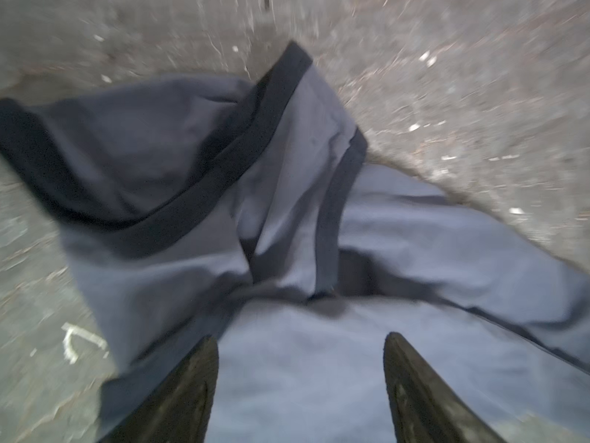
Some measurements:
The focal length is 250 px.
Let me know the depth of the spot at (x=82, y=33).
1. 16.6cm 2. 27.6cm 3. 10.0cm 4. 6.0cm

1.

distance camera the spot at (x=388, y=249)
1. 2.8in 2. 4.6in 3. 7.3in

3.

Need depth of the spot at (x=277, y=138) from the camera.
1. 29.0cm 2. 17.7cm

2.

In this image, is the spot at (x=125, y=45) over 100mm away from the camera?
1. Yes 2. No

1.

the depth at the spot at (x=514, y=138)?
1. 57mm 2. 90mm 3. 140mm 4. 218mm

4.

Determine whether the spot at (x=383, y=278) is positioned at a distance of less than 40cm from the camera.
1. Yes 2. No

1.

